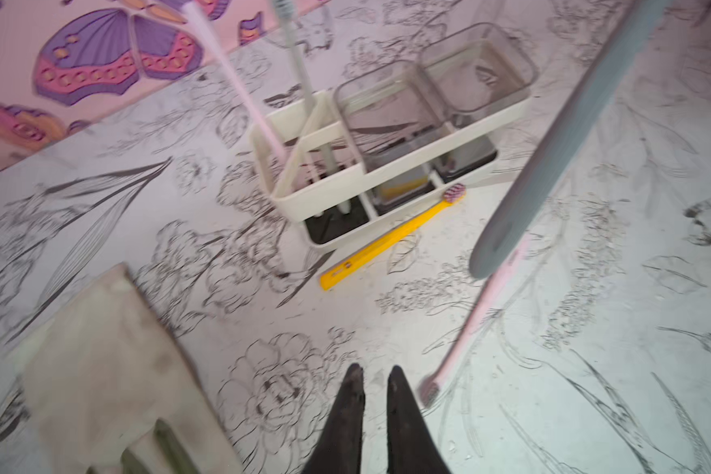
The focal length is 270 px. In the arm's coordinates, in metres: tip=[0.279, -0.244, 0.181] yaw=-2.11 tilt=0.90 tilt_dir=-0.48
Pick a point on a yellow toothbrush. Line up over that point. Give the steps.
Yellow toothbrush: at (360, 258)
Going straight down, the gripper lands at: (391, 366)
Offset right in the picture ≈ -0.030 m
Offset up in the picture ≈ 0.094 m
Picture right, in the arm's axes = (cos(yaw), sin(yaw)) = (cos(-2.11), sin(-2.11)) = (-0.513, -0.858)
Picture up, in the arm's axes = (-sin(yaw), cos(yaw)) = (0.858, -0.513)
Move = offset right × picture right + offset up × picture up = -0.030 × (-0.513, -0.858) + 0.094 × (0.858, -0.513) = (0.096, -0.022) m
Target = tip + move = (0.279, -0.244) + (0.096, -0.022) = (0.375, -0.266) m
Distance to move = √(0.096² + (-0.022)²) = 0.098 m
Lined up before the move (within 0.02 m)? 0.098 ≥ 0.02, so no
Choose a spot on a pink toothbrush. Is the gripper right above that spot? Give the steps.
Pink toothbrush: at (433, 383)
Going straight down, the gripper lands at: (391, 366)
Offset right in the picture ≈ 0.036 m
Offset up in the picture ≈ -0.013 m
Picture right, in the arm's axes = (cos(yaw), sin(yaw)) = (cos(-2.11), sin(-2.11)) = (-0.513, -0.858)
Picture up, in the arm's axes = (-sin(yaw), cos(yaw)) = (0.858, -0.513)
Move = offset right × picture right + offset up × picture up = 0.036 × (-0.513, -0.858) + (-0.013) × (0.858, -0.513) = (-0.030, -0.024) m
Target = tip + move = (0.279, -0.244) + (-0.030, -0.024) = (0.249, -0.268) m
Distance to move = √((-0.030)² + (-0.024)²) = 0.038 m
Lined up (within 0.02 m)? 0.038 ≥ 0.02, so no
